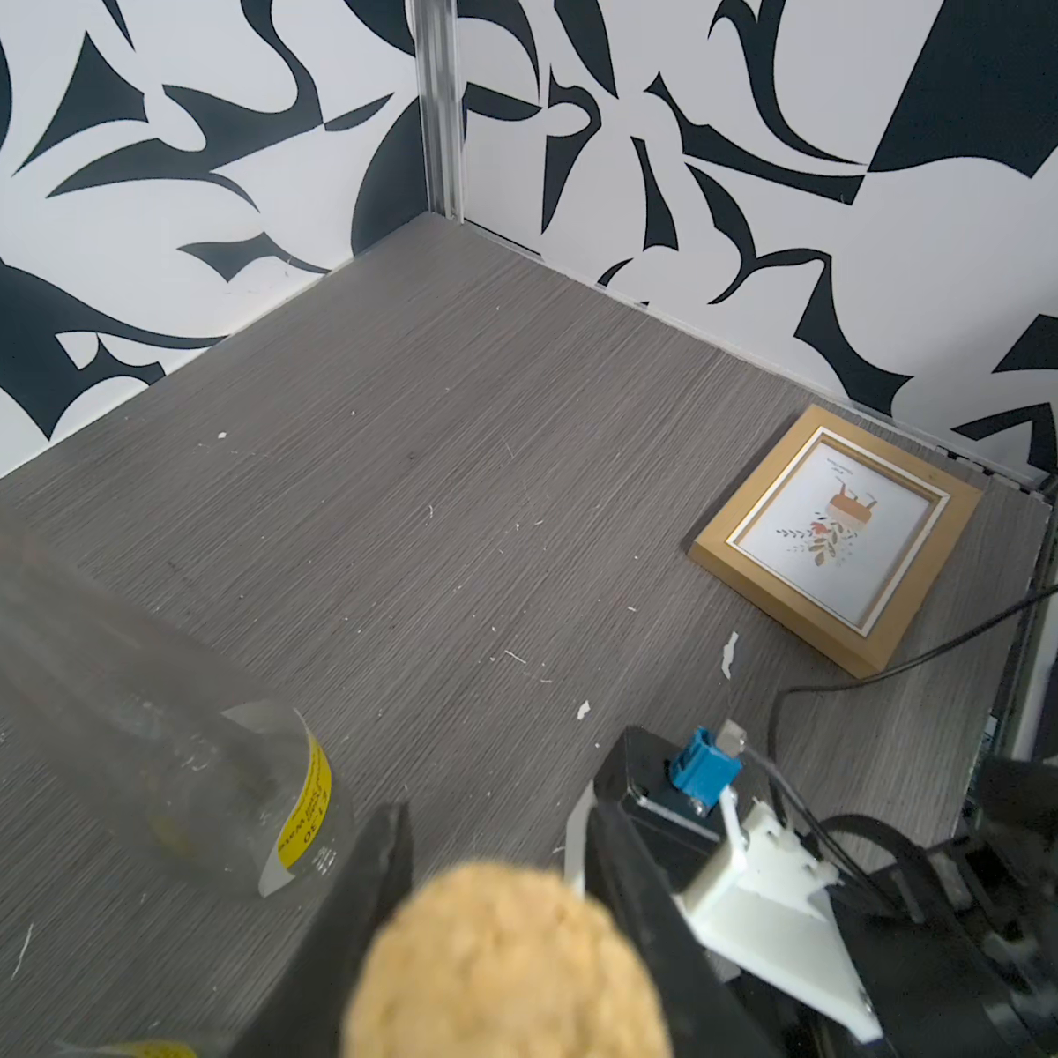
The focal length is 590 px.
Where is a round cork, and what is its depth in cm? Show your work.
Position in the image: (503, 967)
Edge pixels: (366, 960), (639, 960)
Apparent size = 639 − 366 = 273 px
Real size ≈ 3.0 cm
Distance = focal length × real size ÷ apparent size = 590 × 3.0 ÷ 273 = 6.5 cm
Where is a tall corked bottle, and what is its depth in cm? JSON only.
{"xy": [198, 765], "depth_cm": 20.1}
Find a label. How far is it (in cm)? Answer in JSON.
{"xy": [304, 821], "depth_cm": 25.7}
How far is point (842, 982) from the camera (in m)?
0.17
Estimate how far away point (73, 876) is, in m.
0.34
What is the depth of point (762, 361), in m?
0.65
